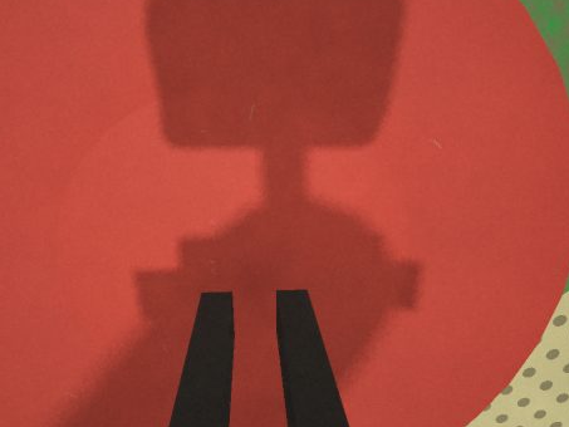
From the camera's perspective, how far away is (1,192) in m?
0.08

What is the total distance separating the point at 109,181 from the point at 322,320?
0.299 feet

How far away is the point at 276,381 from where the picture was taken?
128 millimetres

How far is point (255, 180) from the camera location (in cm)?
9.5

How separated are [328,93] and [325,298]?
0.238 ft

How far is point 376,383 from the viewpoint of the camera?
0.420 feet

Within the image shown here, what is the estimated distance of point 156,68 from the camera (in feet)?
0.25

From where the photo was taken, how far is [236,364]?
12.2 centimetres

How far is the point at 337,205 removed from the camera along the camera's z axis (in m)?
0.10

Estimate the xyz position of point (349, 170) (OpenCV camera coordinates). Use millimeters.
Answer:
(21, -15, 98)

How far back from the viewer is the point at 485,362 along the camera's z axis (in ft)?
0.40

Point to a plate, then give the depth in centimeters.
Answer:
(221,158), 9.1 centimeters

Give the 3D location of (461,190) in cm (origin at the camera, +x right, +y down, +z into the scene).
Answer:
(5.5, -0.8, 9.9)
